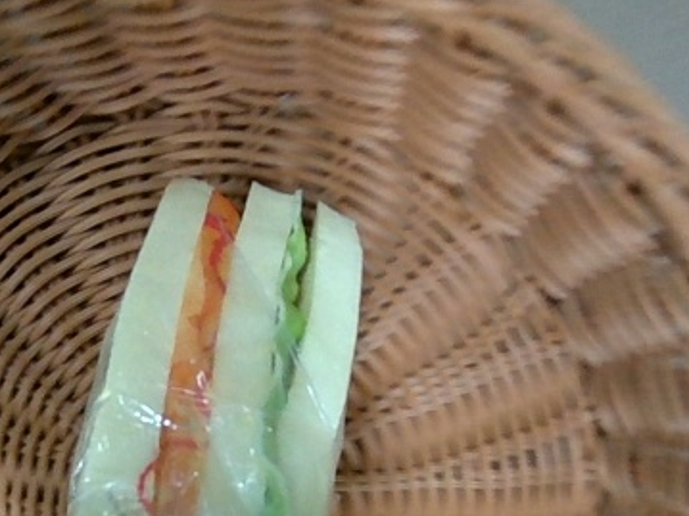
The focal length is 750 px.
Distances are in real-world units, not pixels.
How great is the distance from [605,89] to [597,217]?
29 millimetres

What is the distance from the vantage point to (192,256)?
154 millimetres

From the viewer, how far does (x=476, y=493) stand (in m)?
0.198

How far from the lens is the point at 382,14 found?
0.159m

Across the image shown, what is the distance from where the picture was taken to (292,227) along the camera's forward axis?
0.171 m

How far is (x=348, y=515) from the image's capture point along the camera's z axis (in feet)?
0.647

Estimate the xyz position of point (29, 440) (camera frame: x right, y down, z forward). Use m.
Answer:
(-0.090, 0.052, 0.204)

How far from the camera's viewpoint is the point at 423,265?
0.648 feet

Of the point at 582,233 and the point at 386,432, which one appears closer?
the point at 582,233

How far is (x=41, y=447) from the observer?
20.4cm

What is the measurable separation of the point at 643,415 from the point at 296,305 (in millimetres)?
90

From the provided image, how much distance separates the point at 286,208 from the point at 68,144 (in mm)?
69

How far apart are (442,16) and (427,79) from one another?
1.7 cm

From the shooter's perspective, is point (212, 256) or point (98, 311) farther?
point (98, 311)

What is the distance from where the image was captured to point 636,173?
0.154 metres

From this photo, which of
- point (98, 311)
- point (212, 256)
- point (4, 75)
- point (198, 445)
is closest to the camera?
point (198, 445)

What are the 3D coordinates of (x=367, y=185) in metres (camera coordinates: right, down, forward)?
(0.006, -0.019, 0.195)

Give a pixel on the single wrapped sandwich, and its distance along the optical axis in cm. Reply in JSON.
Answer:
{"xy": [213, 461], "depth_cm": 13.3}
